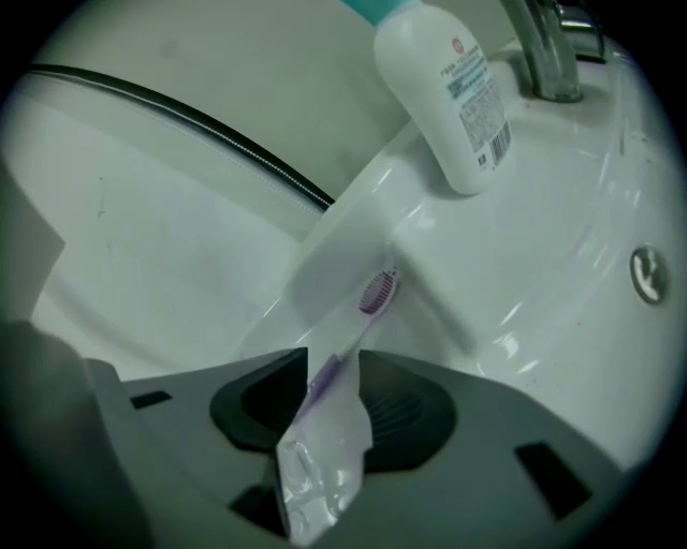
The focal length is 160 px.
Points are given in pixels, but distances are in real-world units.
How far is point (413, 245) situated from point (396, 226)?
19mm

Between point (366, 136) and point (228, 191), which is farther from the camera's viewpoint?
point (366, 136)

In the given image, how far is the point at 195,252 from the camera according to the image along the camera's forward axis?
110 millimetres

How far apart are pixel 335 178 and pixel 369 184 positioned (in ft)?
0.636

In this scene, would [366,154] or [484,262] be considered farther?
[366,154]

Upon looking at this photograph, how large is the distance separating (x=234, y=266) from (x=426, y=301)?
5.82 inches

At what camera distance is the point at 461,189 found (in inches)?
2.79

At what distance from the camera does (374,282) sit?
0.117 meters

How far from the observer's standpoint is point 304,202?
0.266 m

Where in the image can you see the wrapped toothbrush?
(374, 293)

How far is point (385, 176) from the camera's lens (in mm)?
89

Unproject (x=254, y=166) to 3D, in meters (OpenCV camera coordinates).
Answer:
(-0.131, -0.173, 0.218)

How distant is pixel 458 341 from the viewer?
0.209 ft

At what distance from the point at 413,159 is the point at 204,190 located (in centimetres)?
13.7

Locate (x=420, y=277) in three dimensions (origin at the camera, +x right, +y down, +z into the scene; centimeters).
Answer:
(4.8, 0.2, 8.6)

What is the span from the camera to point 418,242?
0.301 feet

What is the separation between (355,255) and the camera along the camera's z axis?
4.58 inches

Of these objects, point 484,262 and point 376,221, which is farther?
point 376,221
